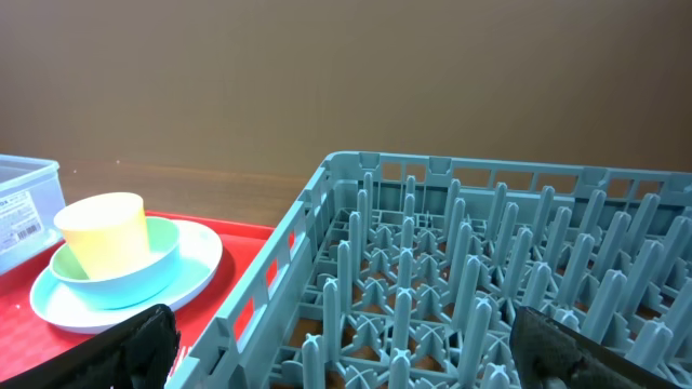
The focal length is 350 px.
### L/R offset to the small light blue bowl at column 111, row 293 from the tips? Use a full sentence.
I need to move sideways to line up with the small light blue bowl, and the move is 21.3 centimeters to the left.

### How far left/right must the TCP travel to sit in line with the red tray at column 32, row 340? Use a full sentence.
In the left-right direction, the red tray is displaced from the claw by 28.0 centimeters to the left.

### Identify whether the yellow cup is left or right of the gripper in the image. Use a full sentence.
The side of the gripper that the yellow cup is on is the left.

### Along the tool's up/down axis, how far is the red tray from the gripper's pointing line? Use a full sentence.
According to the wrist camera, the red tray sits relative to the claw's center line at 18.0 centimeters down.

### Tell me how much farther the gripper must advance to line up with the yellow cup. Use a full sentence.
Moving straight along its axis, the tool tip reaches the level of the yellow cup after 21.3 centimeters.

